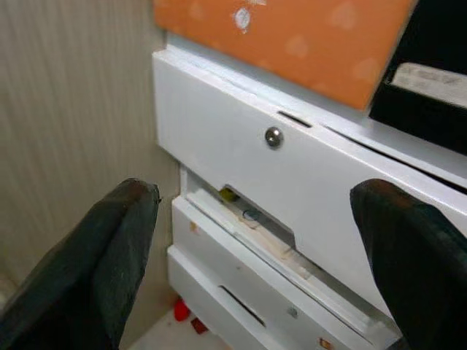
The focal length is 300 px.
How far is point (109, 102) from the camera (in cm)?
34.3
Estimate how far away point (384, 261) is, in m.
0.083
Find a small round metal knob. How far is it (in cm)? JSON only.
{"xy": [273, 137], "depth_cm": 27.8}
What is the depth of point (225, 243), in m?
0.473
